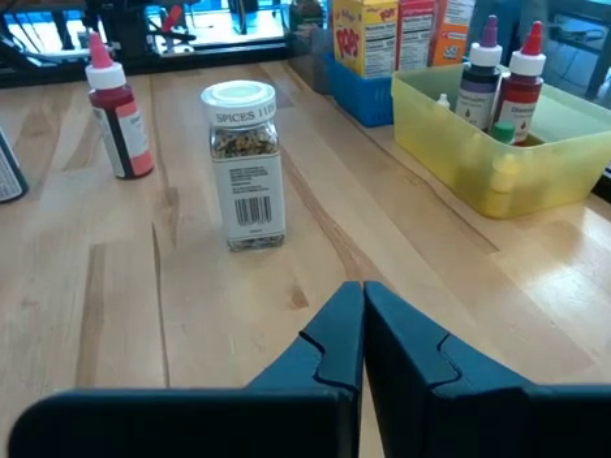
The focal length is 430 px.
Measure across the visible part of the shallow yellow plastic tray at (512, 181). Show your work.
Real span: about 18.3 cm
Edge pixels: (395, 123), (602, 169)
Span in the image = sqrt((602 - 395)^2 + (169 - 123)^2) = 212 px
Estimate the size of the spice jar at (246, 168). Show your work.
Real span: about 11.1 cm
Edge pixels: (236, 80), (255, 247)
Span in the image = sqrt((255 - 236)^2 + (247 - 80)^2) = 168 px
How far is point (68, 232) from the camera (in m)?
0.32
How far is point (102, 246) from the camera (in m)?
0.31
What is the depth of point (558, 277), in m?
0.28
